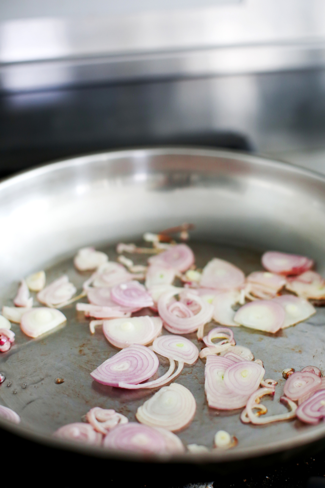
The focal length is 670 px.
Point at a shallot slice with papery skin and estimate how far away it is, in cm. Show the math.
Location: (142, 439)
Opposite edges: (106, 436), (183, 445)
Span in pixels = √((183 − 106)² + (445 − 436)²) = 78 px
Actual span ≈ 3.8 cm
Depth = focal length × actual span / span in pixels = 670 × 3.8 / 78 = 32.6 cm
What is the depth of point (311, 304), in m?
0.424
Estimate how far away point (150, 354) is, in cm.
38.3
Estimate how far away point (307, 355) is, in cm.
38.5
